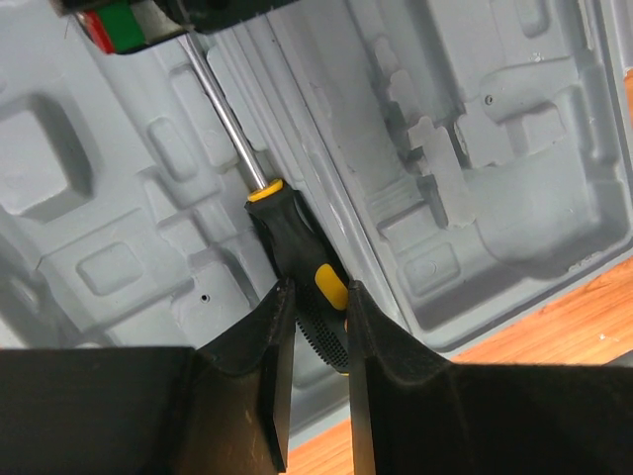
Q1. I want the one farther from the camera, the spot at pixel (257,447) or the spot at pixel (473,54).
A: the spot at pixel (257,447)
B: the spot at pixel (473,54)
A1. B

Q2. Would you say the spot at pixel (130,206) sits under 100 mm away from the camera?
A: Yes
B: No
A2. B

Q3. Can you tell if the spot at pixel (159,209) is more than 50 mm away from the camera?
A: No
B: Yes
A3. B

Q4. Who is nearer to the camera, the spot at pixel (365,59) or the spot at pixel (587,65)?
A: the spot at pixel (587,65)
B: the spot at pixel (365,59)
A4. B

Q5. How far into the scene is the spot at pixel (362,147), counting from the camera?
A: 95 mm
B: 144 mm
A5. B

Q6. The spot at pixel (473,54) is how far from the spot at pixel (159,209)?
A: 128 mm
B: 85 mm
A6. A

